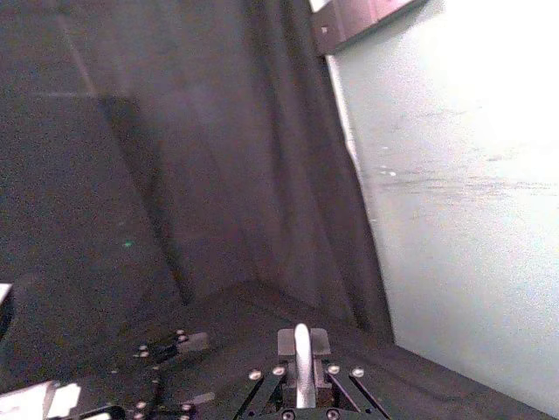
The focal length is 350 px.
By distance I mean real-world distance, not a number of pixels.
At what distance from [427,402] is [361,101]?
2.024ft

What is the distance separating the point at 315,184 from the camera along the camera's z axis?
859mm

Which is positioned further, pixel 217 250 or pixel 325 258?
pixel 325 258

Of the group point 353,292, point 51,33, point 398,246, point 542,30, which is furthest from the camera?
point 353,292

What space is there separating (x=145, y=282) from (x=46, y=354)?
235mm

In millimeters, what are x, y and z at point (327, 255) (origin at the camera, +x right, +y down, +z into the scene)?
(128, 116, 900)

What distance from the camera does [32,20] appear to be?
2.103 feet

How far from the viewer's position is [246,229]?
2.833 ft

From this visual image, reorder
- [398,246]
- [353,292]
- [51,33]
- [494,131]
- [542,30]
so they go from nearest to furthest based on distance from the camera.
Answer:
[542,30] → [494,131] → [51,33] → [398,246] → [353,292]

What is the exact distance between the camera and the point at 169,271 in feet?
2.628

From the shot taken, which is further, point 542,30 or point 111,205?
point 111,205

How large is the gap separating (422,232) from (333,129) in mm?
310

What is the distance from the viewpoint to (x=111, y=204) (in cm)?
73.0

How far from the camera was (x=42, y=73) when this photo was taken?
0.655m

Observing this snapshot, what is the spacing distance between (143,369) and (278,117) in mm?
626

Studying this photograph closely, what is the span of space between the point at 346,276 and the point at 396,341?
0.792 feet

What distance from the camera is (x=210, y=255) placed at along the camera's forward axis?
841mm

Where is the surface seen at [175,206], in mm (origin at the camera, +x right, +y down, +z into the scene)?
(-239, -8, 792)

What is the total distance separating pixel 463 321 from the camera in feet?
2.434

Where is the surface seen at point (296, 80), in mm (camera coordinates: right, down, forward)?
(41, -304, 807)

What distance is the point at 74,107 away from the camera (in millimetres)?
682

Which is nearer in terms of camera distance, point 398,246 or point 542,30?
point 542,30

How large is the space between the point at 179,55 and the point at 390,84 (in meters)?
0.456
